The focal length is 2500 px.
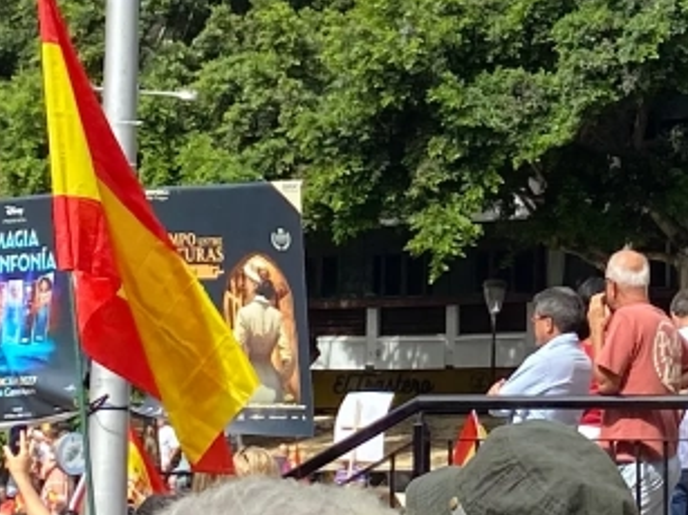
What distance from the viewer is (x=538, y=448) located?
3.89 metres

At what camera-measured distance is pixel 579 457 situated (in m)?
3.89

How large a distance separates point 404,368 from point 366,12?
11371 mm

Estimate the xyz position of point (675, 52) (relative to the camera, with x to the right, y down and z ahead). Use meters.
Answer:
(4.74, -2.94, 35.58)

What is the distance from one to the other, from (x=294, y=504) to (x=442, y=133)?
112 ft

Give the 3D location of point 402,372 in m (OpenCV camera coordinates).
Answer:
(1.09, 2.16, 47.00)

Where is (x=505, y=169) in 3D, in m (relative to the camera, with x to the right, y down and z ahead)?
(2.40, -1.32, 37.28)

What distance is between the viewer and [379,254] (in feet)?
152

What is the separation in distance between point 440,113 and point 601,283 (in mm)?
5510

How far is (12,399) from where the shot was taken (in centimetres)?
1350

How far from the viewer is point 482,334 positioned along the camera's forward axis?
45975 millimetres

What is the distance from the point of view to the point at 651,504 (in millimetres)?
11416

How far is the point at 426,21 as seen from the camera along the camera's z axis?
119ft

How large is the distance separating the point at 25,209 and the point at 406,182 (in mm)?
23736

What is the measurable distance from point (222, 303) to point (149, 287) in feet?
8.13

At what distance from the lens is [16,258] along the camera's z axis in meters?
14.0

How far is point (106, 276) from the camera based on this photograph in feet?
32.5

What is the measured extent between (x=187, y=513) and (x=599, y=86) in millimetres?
33098
